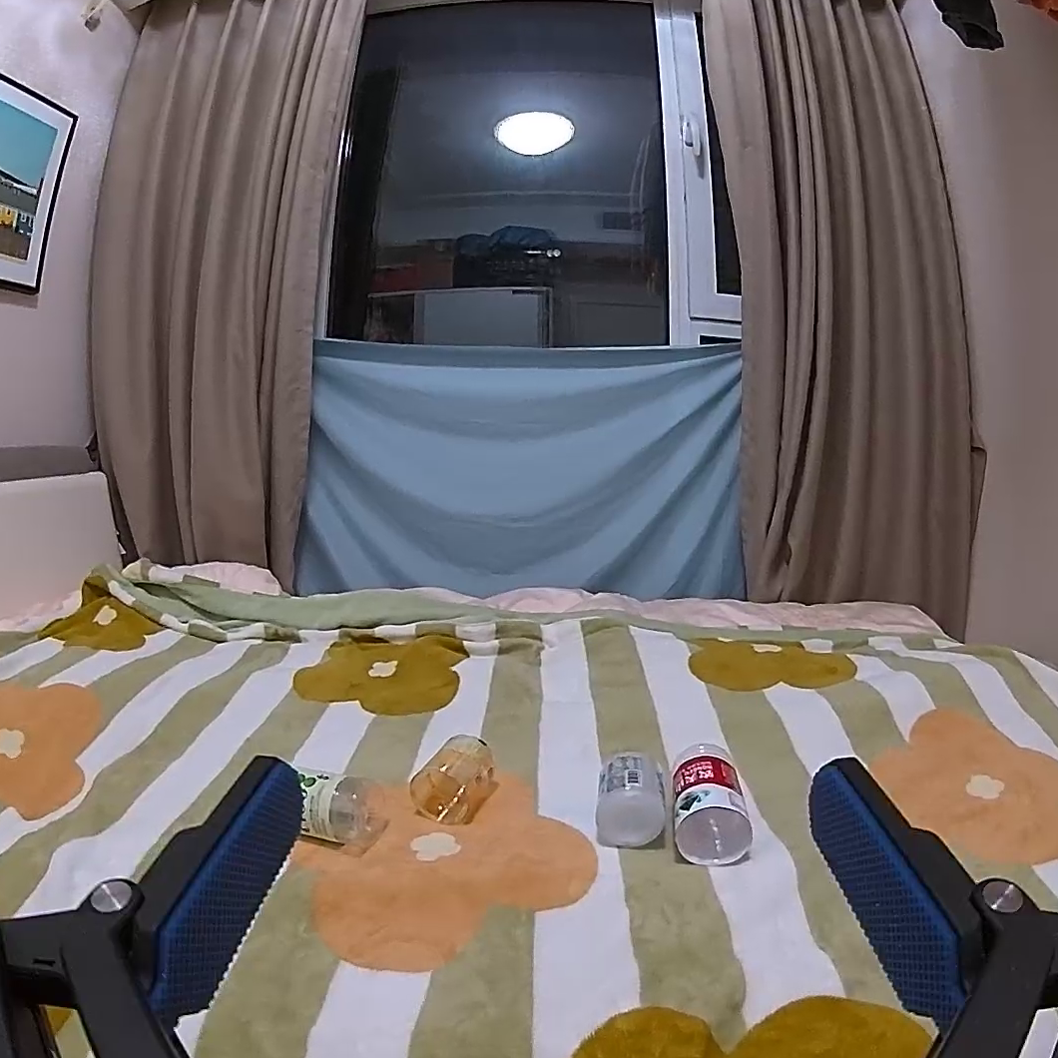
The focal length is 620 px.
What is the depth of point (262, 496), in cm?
122.4
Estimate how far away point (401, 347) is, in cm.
133.0
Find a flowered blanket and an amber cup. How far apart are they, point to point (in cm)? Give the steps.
Flowered blanket: at (451, 988), depth ~ 31.4 cm
Amber cup: at (453, 779), depth ~ 53.2 cm
Offset in the image plane ~ 7.8 cm
Depth offset = 53.2 - 31.4 = 21.8 cm
Straight-line distance = sqrt(offset in the image plane**2 + depth offset**2) = sqrt(7.8**2 + 21.8**2) = 23.2 cm
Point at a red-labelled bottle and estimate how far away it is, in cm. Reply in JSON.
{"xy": [708, 803], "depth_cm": 44.0}
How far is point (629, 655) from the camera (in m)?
0.833
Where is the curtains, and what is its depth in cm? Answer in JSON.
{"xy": [840, 329], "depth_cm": 124.3}
